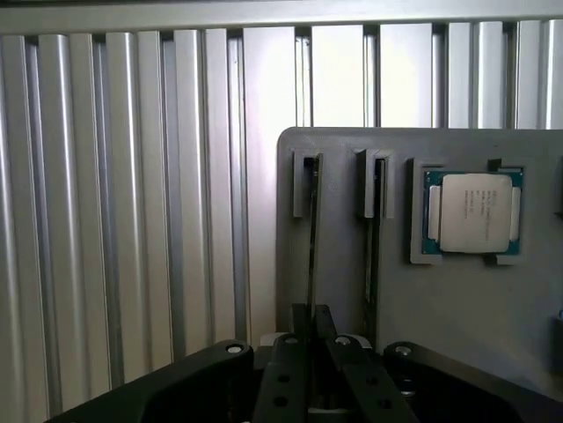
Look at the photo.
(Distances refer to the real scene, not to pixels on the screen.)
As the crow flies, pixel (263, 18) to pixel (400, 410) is 8.0 inches.
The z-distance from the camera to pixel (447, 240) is 7.2 inches.
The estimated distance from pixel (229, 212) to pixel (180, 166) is 1.6 inches.
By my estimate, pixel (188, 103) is 8.0 inches from the camera.
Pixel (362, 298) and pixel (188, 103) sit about 6.0 inches from each other.
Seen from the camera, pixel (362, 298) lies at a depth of 7.8 inches.
